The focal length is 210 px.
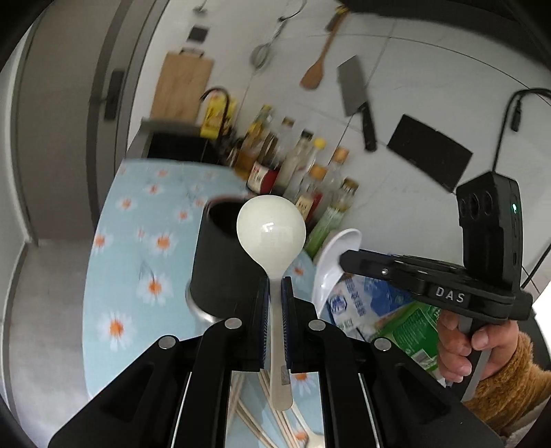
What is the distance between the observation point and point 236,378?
23.3cm

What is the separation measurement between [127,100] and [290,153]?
0.928 meters

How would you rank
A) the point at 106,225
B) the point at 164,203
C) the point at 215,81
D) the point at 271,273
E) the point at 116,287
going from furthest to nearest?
1. the point at 215,81
2. the point at 164,203
3. the point at 106,225
4. the point at 116,287
5. the point at 271,273

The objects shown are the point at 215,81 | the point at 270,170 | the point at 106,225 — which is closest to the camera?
the point at 106,225

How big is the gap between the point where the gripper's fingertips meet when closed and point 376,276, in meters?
0.081

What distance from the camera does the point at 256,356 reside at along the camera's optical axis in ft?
0.223

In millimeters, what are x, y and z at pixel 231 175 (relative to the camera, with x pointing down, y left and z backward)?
(-192, 159, -721)

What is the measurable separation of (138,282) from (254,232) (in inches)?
10.78

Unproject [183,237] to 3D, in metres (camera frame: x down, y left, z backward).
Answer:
(0.014, 0.191, -0.406)

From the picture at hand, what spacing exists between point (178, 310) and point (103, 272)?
15.1cm

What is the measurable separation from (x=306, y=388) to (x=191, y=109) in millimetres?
1206

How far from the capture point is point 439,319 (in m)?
0.144

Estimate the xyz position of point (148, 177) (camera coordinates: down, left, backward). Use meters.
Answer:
(-0.153, 0.372, -0.523)

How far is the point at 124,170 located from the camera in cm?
50.5

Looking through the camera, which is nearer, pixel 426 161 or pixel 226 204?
pixel 226 204

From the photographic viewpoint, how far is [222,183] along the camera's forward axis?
649 mm

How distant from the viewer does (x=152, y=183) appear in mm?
510

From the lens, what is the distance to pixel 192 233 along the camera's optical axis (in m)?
0.426

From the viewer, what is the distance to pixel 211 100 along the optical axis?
92.1cm

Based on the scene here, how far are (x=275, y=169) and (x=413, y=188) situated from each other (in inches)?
15.44

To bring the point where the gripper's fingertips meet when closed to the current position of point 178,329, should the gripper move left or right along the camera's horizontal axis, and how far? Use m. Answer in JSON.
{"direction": "left", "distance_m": 0.141}

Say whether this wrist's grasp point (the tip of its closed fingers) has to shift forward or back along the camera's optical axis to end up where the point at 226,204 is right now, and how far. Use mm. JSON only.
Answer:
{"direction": "forward", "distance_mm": 143}

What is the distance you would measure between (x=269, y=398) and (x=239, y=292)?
15.7 centimetres

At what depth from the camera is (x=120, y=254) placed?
0.306 meters

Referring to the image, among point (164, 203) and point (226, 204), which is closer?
point (226, 204)

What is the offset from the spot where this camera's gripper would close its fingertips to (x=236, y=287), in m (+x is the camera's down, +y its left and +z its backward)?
(0.034, 0.048, -0.116)

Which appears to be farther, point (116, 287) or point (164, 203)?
point (164, 203)
